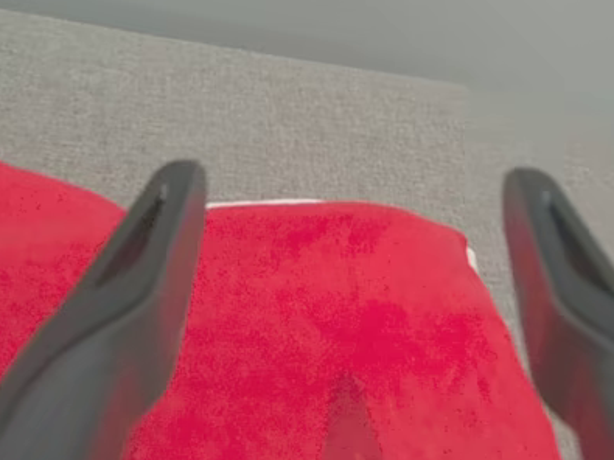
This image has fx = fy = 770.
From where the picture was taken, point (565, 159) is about 364 mm away.
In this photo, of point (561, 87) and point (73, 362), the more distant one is point (561, 87).
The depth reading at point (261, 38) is 663 mm.
